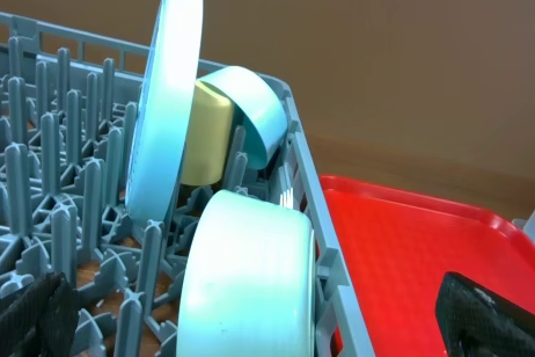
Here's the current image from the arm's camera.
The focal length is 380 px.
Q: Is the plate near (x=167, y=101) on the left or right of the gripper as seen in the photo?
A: Left.
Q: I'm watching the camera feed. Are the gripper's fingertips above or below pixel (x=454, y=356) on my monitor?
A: Above.
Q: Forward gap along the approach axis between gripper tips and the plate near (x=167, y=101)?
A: Approx. 141 mm.
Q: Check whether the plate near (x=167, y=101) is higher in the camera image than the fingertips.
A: Yes.
